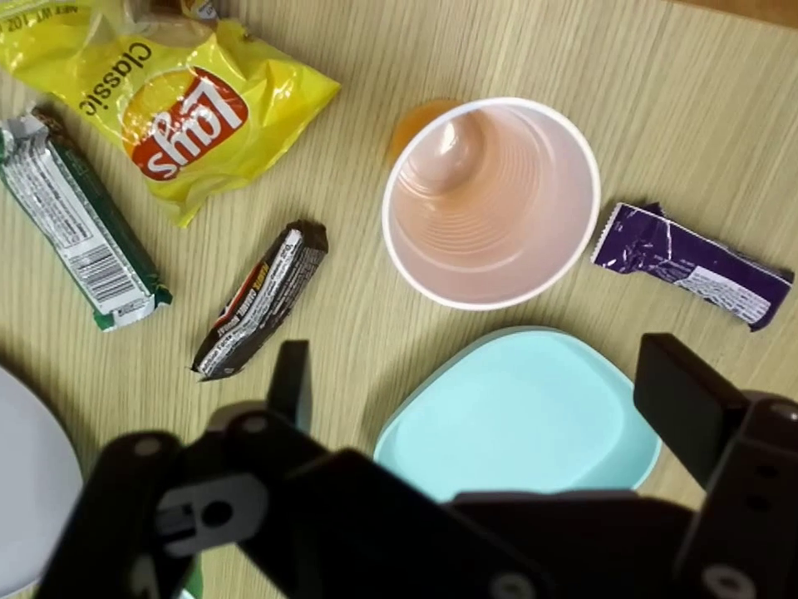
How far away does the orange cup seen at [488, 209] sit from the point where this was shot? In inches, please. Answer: The orange cup seen at [488, 209] sits about 13.1in away.
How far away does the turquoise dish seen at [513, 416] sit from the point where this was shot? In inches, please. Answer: The turquoise dish seen at [513, 416] sits about 17.5in away.
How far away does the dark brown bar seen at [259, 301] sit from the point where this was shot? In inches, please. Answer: The dark brown bar seen at [259, 301] sits about 14.3in away.
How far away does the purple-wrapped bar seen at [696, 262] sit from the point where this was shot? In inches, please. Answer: The purple-wrapped bar seen at [696, 262] sits about 14.6in away.
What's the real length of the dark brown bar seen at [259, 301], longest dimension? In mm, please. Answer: Somewhere around 124mm.
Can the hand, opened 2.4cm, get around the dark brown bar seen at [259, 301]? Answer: no
